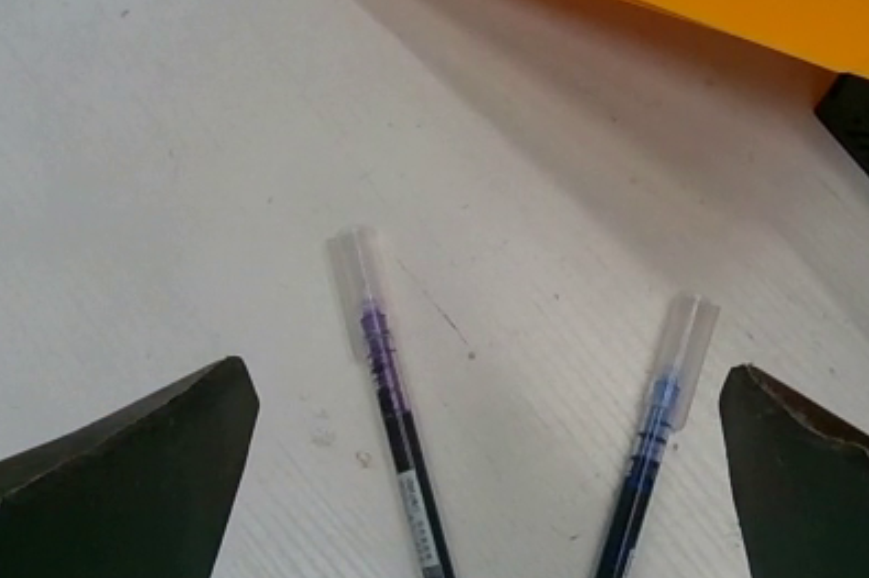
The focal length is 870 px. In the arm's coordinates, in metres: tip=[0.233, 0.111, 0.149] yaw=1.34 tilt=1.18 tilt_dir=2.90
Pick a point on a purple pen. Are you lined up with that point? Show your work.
Purple pen: at (408, 508)
Where the gripper would land if it went straight down: (498, 460)
Offset right in the image ~ -0.028 m
Offset up in the image ~ -0.016 m
Image right, in the arm's axes = (cos(yaw), sin(yaw)) = (cos(1.34), sin(1.34)) = (0.229, 0.973)
Image up, in the arm's axes = (-sin(yaw), cos(yaw)) = (-0.973, 0.229)
Move = offset right * image right + offset up * image up = -0.028 * (0.229, 0.973) + (-0.016) * (-0.973, 0.229) = (0.009, -0.031) m
New position = tip + move = (0.233, 0.111) + (0.009, -0.031) = (0.242, 0.080) m
Length of the move = sqrt(0.009**2 + (-0.031)**2) = 0.032 m
Lined up (within 0.02 m)? 0.032 >= 0.02, so no
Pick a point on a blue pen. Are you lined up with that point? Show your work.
Blue pen: at (630, 519)
Where the gripper would land if it went straight down: (498, 460)
Offset right in the image ~ 0.041 m
Offset up in the image ~ -0.019 m
Image right, in the arm's axes = (cos(yaw), sin(yaw)) = (cos(1.34), sin(1.34)) = (0.229, 0.973)
Image up, in the arm's axes = (-sin(yaw), cos(yaw)) = (-0.973, 0.229)
Move = offset right * image right + offset up * image up = 0.041 * (0.229, 0.973) + (-0.019) * (-0.973, 0.229) = (0.028, 0.036) m
New position = tip + move = (0.233, 0.111) + (0.028, 0.036) = (0.261, 0.147) m
Length of the move = sqrt(0.028**2 + 0.036**2) = 0.046 m
Lined up (within 0.02 m)? 0.046 >= 0.02, so no
